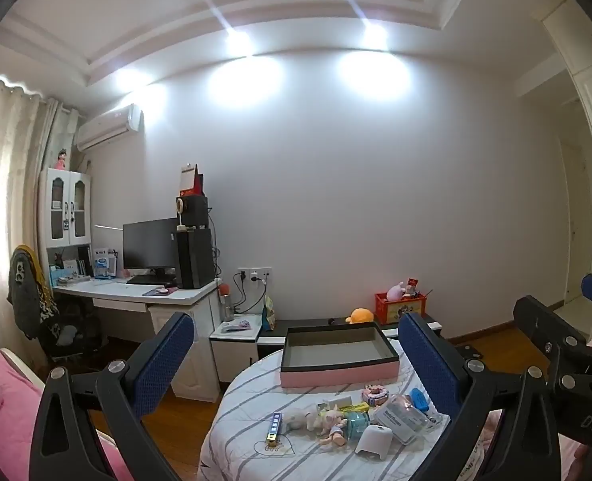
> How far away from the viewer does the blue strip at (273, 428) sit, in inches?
13.4 inches
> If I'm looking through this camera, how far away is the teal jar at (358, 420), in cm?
32.0 centimeters
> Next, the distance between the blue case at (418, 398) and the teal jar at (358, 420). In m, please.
0.136 meters
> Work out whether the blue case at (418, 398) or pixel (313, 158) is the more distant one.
pixel (313, 158)
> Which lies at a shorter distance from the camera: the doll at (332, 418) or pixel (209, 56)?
the doll at (332, 418)
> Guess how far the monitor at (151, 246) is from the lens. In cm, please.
156.0 centimeters
